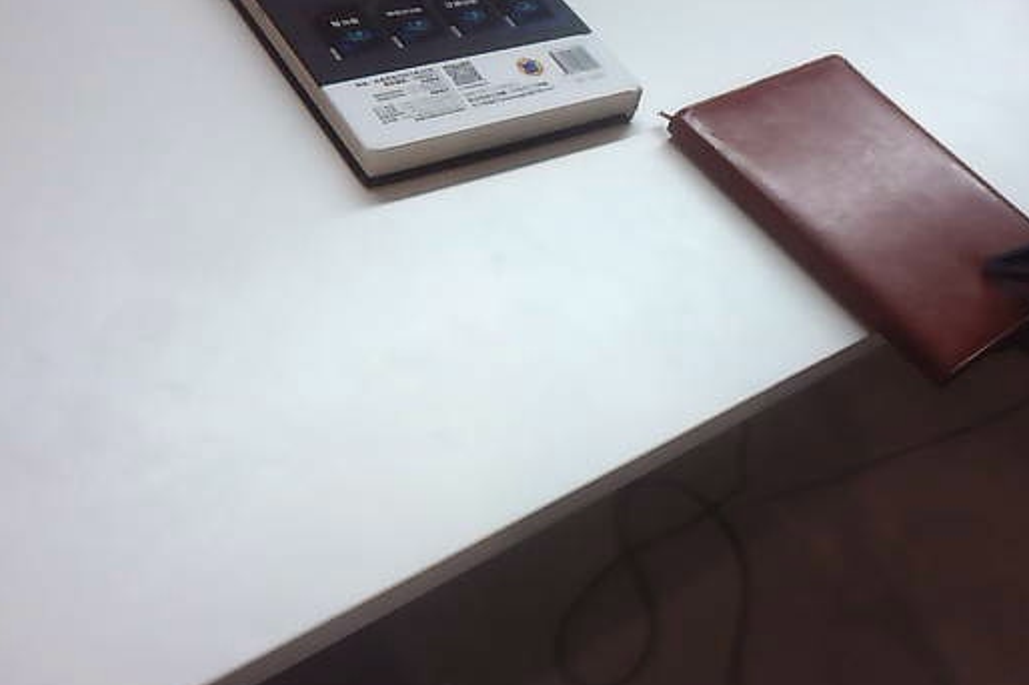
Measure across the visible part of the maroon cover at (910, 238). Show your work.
Real size ≈ 21.5 cm
Opposite edges: (749, 86), (1010, 332)
Size in the image = √((1010 - 749)² + (332 - 86)²) = 359 px
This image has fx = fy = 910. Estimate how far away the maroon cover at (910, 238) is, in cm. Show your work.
Depth = focal length · real size / size in the image = 910 · 21.5 / 359 = 54.5 cm
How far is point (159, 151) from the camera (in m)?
0.445
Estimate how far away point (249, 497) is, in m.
0.353
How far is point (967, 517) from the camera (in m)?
1.413
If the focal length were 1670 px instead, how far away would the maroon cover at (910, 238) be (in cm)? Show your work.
Depth = focal length · real size / size in the image = 1670 · 21.5 / 359 = 100.0 cm
